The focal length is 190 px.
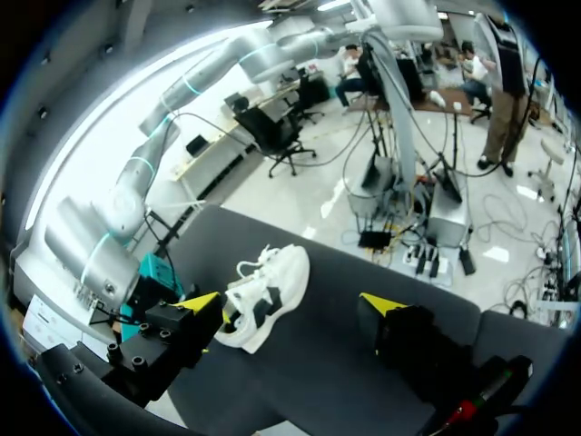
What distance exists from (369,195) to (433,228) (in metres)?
0.431

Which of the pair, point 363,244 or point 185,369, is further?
point 363,244

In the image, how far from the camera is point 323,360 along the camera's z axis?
29.8 centimetres

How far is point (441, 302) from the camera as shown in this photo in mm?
257

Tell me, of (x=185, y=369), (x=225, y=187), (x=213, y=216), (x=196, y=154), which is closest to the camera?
(x=185, y=369)

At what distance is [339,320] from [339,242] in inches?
36.73

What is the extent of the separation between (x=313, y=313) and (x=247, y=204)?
2.049 m

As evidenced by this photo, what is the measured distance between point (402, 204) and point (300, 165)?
147.7 centimetres

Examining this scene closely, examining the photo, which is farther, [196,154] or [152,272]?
[196,154]

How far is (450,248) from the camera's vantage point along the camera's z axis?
807 millimetres

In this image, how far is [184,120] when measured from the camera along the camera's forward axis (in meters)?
2.468

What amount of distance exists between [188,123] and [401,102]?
3.114 meters

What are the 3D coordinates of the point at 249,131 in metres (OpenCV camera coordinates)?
(-0.471, -1.028, 1.942)

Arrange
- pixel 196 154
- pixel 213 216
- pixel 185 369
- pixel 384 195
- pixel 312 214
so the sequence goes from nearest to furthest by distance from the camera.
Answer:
1. pixel 185 369
2. pixel 213 216
3. pixel 384 195
4. pixel 312 214
5. pixel 196 154

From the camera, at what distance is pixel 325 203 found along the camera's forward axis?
5.553 ft

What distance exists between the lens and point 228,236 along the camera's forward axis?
27.62 inches

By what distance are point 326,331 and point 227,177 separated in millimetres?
3351

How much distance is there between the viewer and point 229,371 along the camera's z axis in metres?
0.348

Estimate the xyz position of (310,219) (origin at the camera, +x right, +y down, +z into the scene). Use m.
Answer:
(0.169, -0.032, 1.645)

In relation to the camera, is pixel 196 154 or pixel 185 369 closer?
pixel 185 369

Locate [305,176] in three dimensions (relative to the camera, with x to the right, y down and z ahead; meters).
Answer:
(0.161, -0.522, 2.115)

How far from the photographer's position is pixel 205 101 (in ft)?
8.541

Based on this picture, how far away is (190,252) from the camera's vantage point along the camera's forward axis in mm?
776
